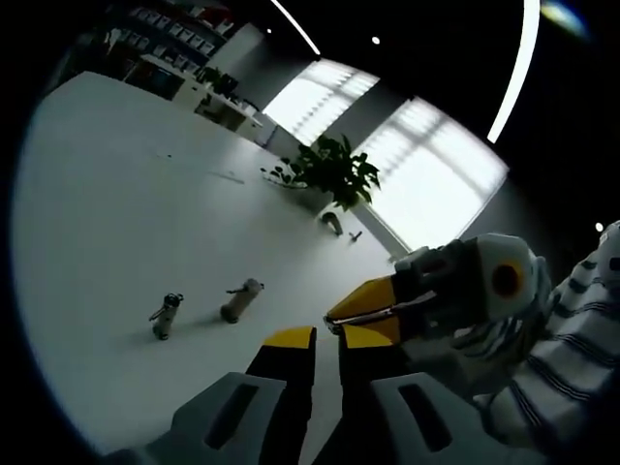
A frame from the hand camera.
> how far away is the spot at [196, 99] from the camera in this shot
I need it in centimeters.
Around 179.6 centimeters.
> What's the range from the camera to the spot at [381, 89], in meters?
Estimated at 2.511 meters.
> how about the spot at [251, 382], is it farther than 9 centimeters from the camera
no
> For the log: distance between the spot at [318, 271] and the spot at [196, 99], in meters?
Best guess: 2.770 meters.
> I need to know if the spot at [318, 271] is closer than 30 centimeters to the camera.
no
